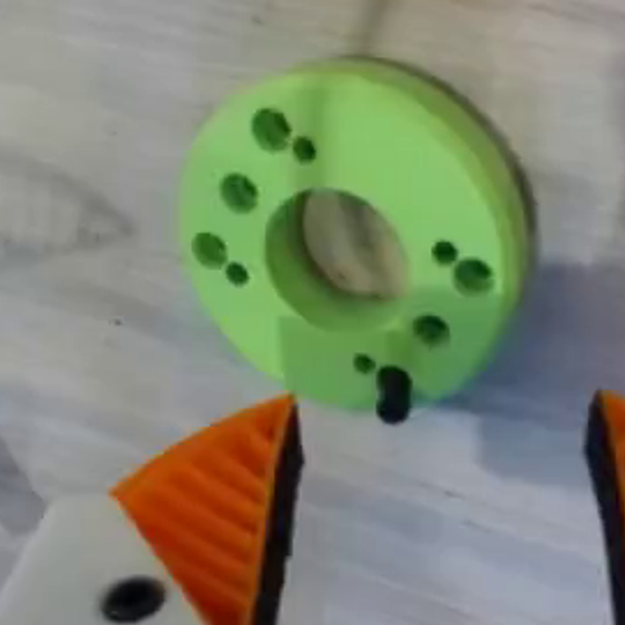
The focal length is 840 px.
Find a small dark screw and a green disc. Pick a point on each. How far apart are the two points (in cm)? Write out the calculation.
Small dark screw: pixel (132, 598), depth ~ 14.8 cm
Green disc: pixel (349, 125), depth ~ 18.9 cm
Offset across the image ~ 10.2 cm
Depth offset = 18.9 - 14.8 = 4.1 cm
Straight-line distance = sqrt(offset across the image**2 + depth offset**2) = sqrt(10.2**2 + 4.1**2) = 11.0 cm
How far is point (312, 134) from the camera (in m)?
0.192
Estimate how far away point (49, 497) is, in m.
0.320
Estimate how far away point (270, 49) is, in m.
0.206
